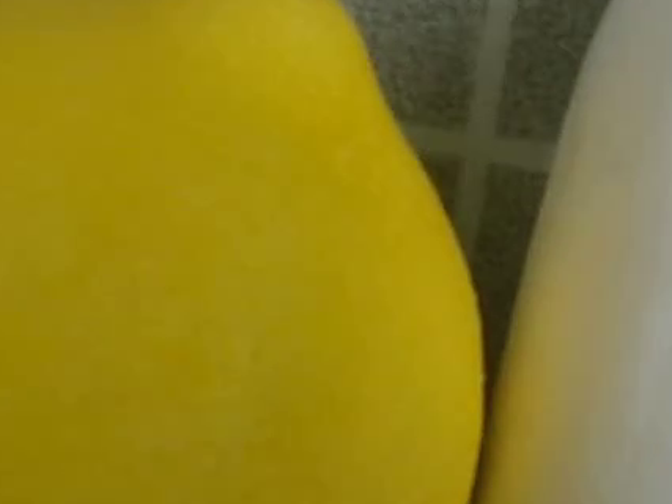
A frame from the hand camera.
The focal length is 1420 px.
1. How far is the yellow lemon seen at <32, 459> from where the picture was taken?
1. 0.093 m 2. 0.060 m 3. 0.039 m
1
2. closer one? the spot at pixel <225, 314> / the spot at pixel <411, 73>
1. the spot at pixel <225, 314> 2. the spot at pixel <411, 73>
1
3. Guess how far the spot at pixel <597, 155> is from the lens.
1. 0.107 m 2. 0.050 m 3. 0.023 m
1
4. camera to the spot at pixel <350, 410> distance pls
1. 0.046 m 2. 0.096 m
2
5. Please tell me the depth of the spot at pixel <483, 493> as seen from the camera.
1. 0.113 m 2. 0.079 m 3. 0.055 m 4. 0.038 m
1
6. Depth of the spot at pixel <284, 183> from the viewer?
1. 0.097 m 2. 0.239 m 3. 0.062 m 4. 0.152 m
1
7. depth of the spot at pixel <8, 203>
1. 0.134 m 2. 0.272 m 3. 0.191 m 4. 0.094 m
4
